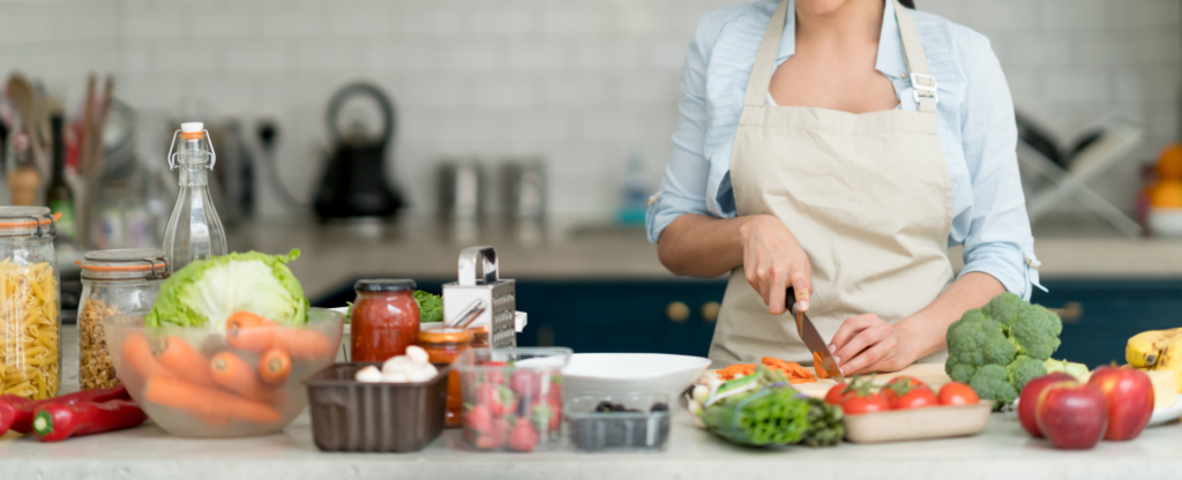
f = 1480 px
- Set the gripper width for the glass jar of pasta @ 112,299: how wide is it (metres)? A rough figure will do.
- approx. 0.09 m
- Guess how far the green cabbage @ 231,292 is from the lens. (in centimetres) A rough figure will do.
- approx. 180 cm
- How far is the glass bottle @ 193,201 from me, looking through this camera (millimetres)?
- approx. 2027 mm
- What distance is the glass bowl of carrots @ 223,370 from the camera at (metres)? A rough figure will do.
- approx. 1.76 m
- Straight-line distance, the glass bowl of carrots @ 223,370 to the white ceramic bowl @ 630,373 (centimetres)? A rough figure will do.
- approx. 56 cm
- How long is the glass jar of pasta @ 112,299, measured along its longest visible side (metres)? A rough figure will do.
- approx. 0.20 m
